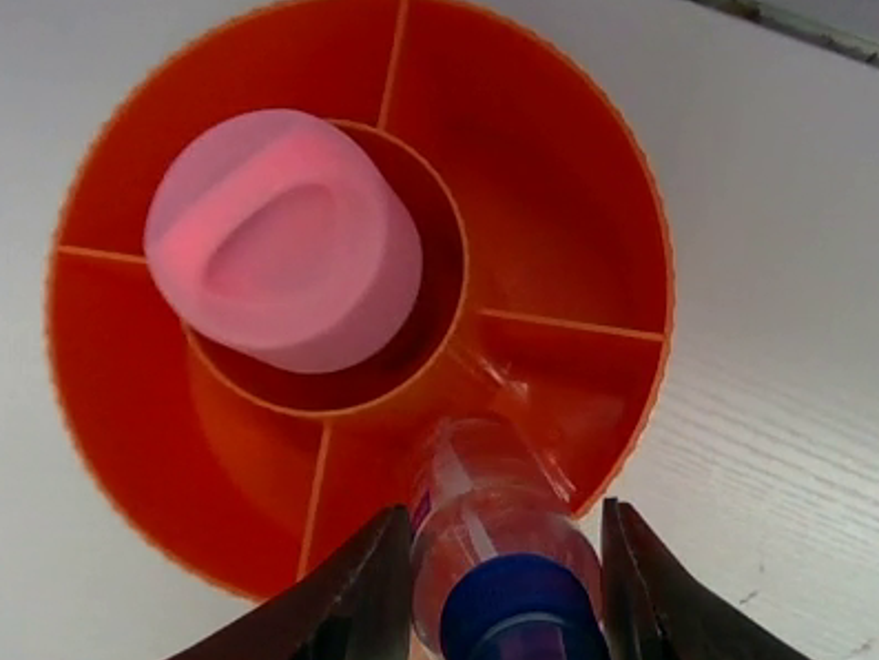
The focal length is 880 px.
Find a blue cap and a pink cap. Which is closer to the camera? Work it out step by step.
Blue cap: at (523, 643), depth ~ 10.8 cm
Pink cap: at (282, 249), depth ~ 13.9 cm
Depths: 10.8 < 13.9
Closer to the camera: blue cap
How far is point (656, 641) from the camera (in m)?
0.09
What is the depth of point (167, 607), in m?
0.29
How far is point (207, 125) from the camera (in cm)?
22.1
